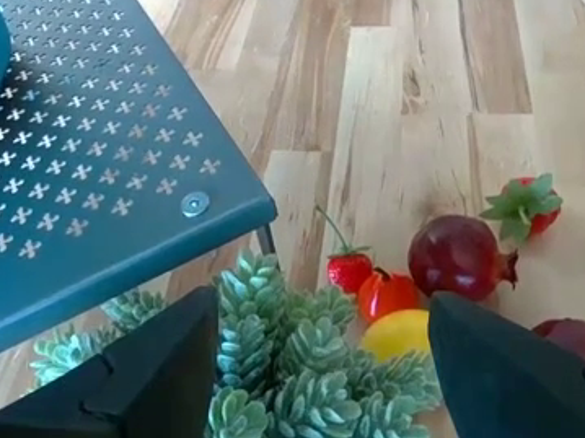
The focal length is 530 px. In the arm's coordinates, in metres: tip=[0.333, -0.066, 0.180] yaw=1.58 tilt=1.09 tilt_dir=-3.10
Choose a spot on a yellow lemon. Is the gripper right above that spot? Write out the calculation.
Yellow lemon: pixel (395, 337)
Going straight down, the gripper lands at: (326, 403)
Error right in the picture: about 0.038 m
Error up in the picture: about 0.075 m
Picture right, in the arm's axes = (cos(yaw), sin(yaw)) = (cos(1.58), sin(1.58)) = (-0.009, 1.000)
Picture up, in the arm's axes = (-sin(yaw), cos(yaw)) = (-1.000, -0.009)
Move = error right * picture right + error up * picture up = 0.038 * (-0.009, 1.000) + 0.075 * (-1.000, -0.009) = (-0.075, 0.037) m
New position = tip + move = (0.333, -0.066) + (-0.075, 0.037) = (0.258, -0.029) m
Length of the move = sqrt((-0.075)^2 + 0.037^2) = 0.084 m
Lined up (within 0.02 m)? 0.084 >= 0.02, so no
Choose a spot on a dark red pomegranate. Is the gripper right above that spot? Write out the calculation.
Dark red pomegranate: pixel (576, 334)
Going straight down, the gripper lands at: (326, 403)
Error right in the picture: about 0.118 m
Error up in the picture: about 0.067 m
Picture right, in the arm's axes = (cos(yaw), sin(yaw)) = (cos(1.58), sin(1.58)) = (-0.009, 1.000)
Picture up, in the arm's axes = (-sin(yaw), cos(yaw)) = (-1.000, -0.009)
Move = error right * picture right + error up * picture up = 0.118 * (-0.009, 1.000) + 0.067 * (-1.000, -0.009) = (-0.068, 0.117) m
New position = tip + move = (0.333, -0.066) + (-0.068, 0.117) = (0.265, 0.051) m
Length of the move = sqrt((-0.068)^2 + 0.117^2) = 0.135 m
Lined up (within 0.02 m)? 0.135 >= 0.02, so no
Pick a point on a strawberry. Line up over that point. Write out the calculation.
Strawberry: pixel (528, 202)
Going straight down, the gripper lands at: (326, 403)
Error right in the picture: about 0.124 m
Error up in the picture: about 0.155 m
Picture right, in the arm's axes = (cos(yaw), sin(yaw)) = (cos(1.58), sin(1.58)) = (-0.009, 1.000)
Picture up, in the arm's axes = (-sin(yaw), cos(yaw)) = (-1.000, -0.009)
Move = error right * picture right + error up * picture up = 0.124 * (-0.009, 1.000) + 0.155 * (-1.000, -0.009) = (-0.156, 0.123) m
New position = tip + move = (0.333, -0.066) + (-0.156, 0.123) = (0.177, 0.057) m
Length of the move = sqrt((-0.156)^2 + 0.123^2) = 0.199 m
Lined up before moving (within 0.02 m)? 0.199 >= 0.02, so no
